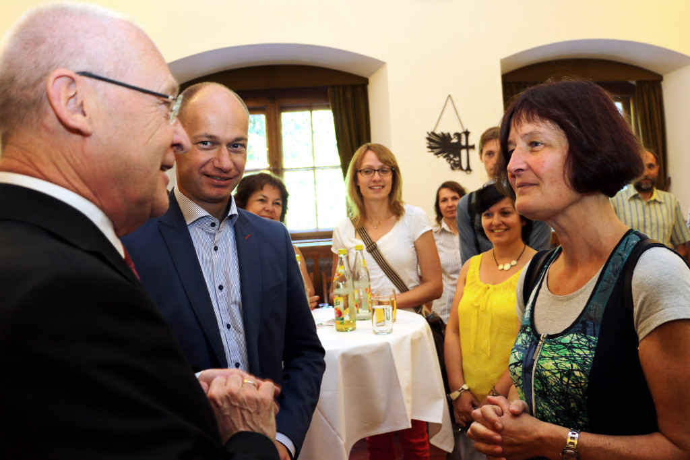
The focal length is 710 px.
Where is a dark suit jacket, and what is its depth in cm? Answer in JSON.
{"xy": [261, 306], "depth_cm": 175.0}
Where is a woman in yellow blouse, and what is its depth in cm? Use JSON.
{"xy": [486, 307], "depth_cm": 232.9}
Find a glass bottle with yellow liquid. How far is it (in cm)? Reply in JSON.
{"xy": [343, 295], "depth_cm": 248.8}
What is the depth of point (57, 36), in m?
1.288
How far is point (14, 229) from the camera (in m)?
1.198
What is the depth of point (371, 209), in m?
3.069
